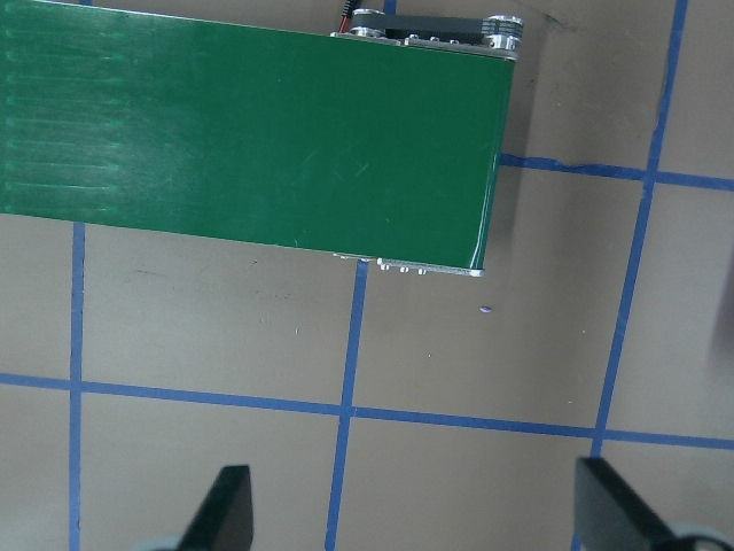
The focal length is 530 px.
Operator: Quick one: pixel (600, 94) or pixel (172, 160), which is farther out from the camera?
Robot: Pixel (600, 94)
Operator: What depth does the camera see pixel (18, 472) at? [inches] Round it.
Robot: ~19 inches
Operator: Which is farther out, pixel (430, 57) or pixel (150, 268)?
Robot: Pixel (150, 268)
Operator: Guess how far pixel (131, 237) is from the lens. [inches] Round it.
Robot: ~18 inches
